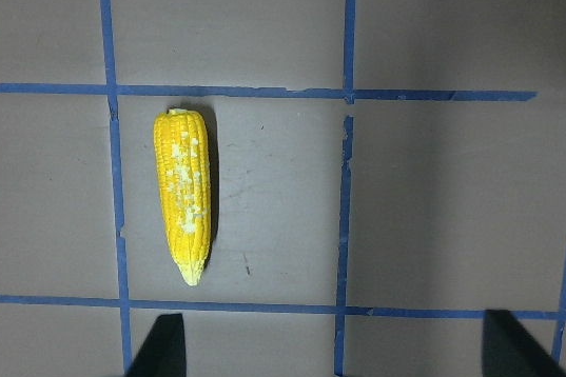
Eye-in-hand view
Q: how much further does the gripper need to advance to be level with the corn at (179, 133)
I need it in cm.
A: 29.7 cm.
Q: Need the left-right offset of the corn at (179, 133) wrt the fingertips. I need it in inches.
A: It's 4.7 in to the left.
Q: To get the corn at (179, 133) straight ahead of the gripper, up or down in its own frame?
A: The gripper should go up.
